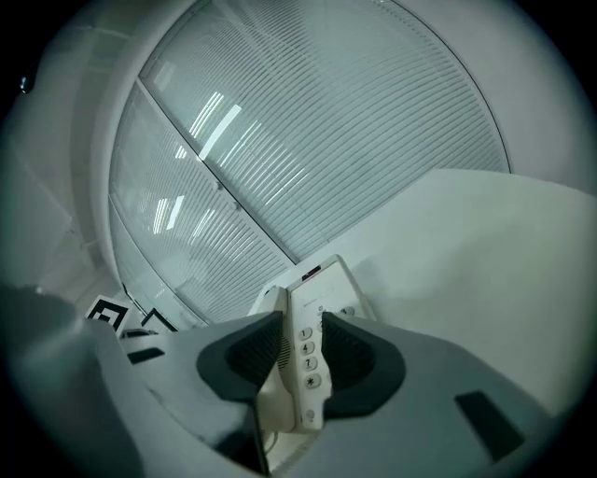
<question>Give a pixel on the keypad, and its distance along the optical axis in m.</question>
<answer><308, 356>, 0.133 m</answer>
